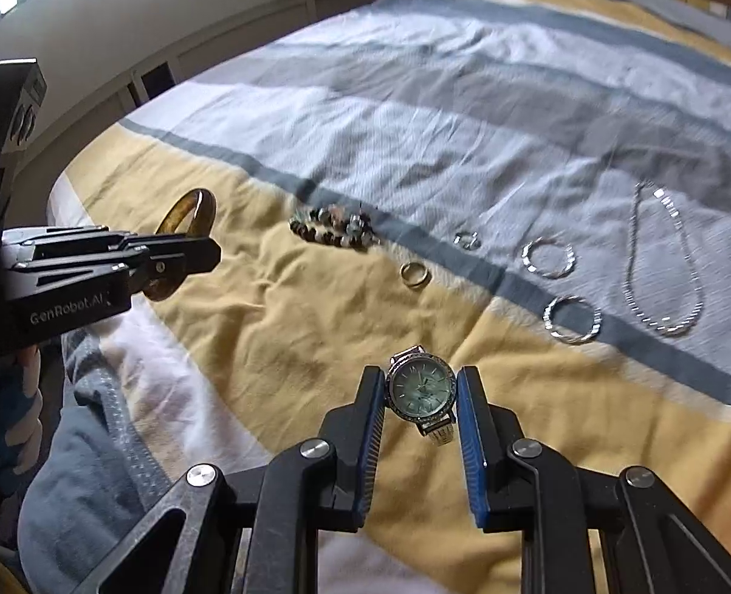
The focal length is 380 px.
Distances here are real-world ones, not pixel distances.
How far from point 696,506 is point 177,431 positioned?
331mm

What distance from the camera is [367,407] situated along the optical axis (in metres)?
0.099

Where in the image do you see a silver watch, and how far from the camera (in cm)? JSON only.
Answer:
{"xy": [422, 393], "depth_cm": 11.8}

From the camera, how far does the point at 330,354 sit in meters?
0.246

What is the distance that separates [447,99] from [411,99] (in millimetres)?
48

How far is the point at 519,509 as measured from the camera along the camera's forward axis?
0.064 meters

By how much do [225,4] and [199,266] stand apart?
5.371 ft

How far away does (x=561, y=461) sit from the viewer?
69 mm

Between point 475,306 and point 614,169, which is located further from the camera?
point 614,169

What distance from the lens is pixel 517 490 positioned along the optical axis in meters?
0.068

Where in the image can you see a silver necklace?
[662,262]

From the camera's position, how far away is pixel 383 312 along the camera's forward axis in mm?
259

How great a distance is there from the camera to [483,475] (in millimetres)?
71

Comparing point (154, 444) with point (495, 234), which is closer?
point (154, 444)

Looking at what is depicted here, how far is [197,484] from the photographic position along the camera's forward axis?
0.226 ft

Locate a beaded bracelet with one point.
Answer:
[329, 226]

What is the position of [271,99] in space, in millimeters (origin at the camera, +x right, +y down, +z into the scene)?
(-166, -320, 546)

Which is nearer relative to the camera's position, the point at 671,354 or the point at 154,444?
the point at 671,354

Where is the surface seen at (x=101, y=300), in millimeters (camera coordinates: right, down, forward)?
(-100, 2, 115)

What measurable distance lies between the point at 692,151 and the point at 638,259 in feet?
0.769
